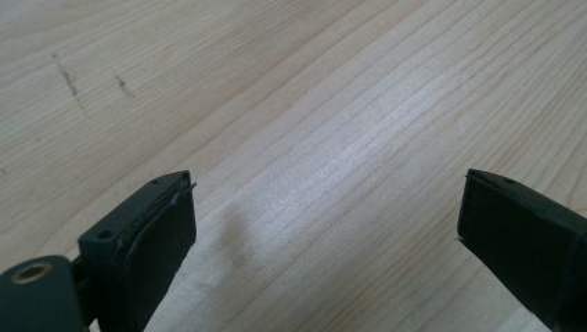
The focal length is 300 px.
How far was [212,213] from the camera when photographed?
0.124 m

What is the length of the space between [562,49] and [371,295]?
5.77 inches

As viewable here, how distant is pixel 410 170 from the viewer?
12.6 centimetres

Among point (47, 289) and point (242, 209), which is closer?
point (47, 289)

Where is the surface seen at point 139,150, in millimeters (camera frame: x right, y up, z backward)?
(-68, 7, -133)

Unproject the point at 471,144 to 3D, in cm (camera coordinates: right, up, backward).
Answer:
(7.7, 0.9, -12.9)

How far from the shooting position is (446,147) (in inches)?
5.07

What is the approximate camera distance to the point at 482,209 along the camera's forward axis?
83mm

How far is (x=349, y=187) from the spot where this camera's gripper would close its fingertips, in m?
0.018

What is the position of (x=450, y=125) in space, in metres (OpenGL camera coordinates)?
(0.070, 0.018, -0.132)

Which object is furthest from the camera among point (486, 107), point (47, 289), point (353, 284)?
point (486, 107)

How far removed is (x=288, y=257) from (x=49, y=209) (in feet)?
0.340

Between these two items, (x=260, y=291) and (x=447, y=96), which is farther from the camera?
(x=447, y=96)

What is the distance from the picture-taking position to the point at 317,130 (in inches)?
5.24

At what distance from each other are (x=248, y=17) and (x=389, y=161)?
10.1 centimetres

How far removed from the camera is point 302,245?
0.389 feet

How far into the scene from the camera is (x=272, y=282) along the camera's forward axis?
11.5 centimetres

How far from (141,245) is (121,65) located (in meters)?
0.118

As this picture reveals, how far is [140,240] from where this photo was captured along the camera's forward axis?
0.064 meters

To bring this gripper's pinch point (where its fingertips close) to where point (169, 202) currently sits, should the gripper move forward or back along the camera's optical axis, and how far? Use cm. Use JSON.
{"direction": "back", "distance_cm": 3.5}

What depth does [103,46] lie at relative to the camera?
15.1cm

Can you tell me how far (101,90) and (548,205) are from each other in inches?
6.84

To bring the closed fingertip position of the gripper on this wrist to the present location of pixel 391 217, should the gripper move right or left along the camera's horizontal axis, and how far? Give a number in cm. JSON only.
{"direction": "right", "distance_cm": 2.9}

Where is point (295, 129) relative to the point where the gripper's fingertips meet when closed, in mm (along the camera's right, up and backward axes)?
(-9, 23, -21)

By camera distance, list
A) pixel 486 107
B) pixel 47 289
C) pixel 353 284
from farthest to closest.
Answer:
pixel 486 107
pixel 353 284
pixel 47 289

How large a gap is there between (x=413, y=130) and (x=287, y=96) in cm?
5.8
